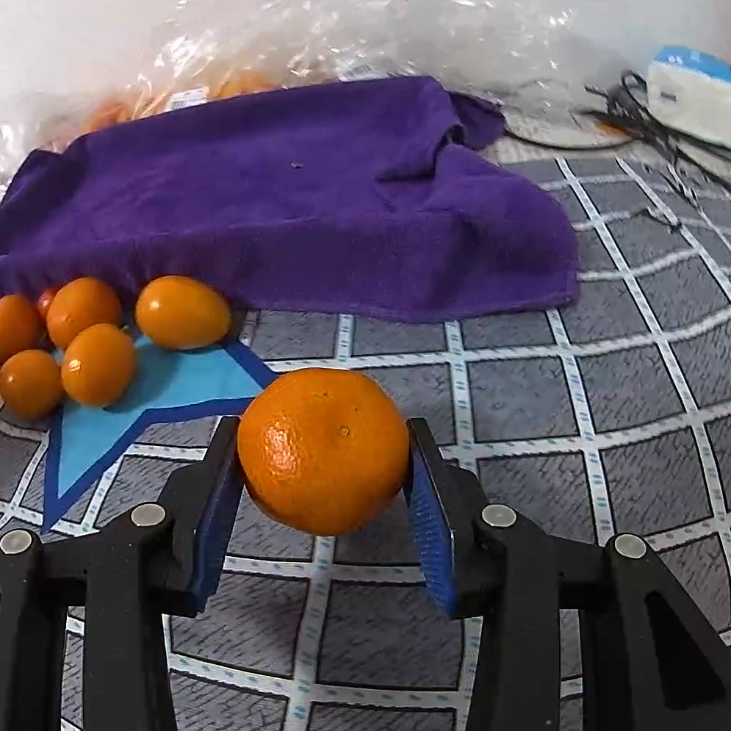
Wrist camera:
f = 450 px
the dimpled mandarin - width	4.0 centimeters
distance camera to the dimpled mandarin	9.4 centimeters
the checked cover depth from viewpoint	11.7 centimeters
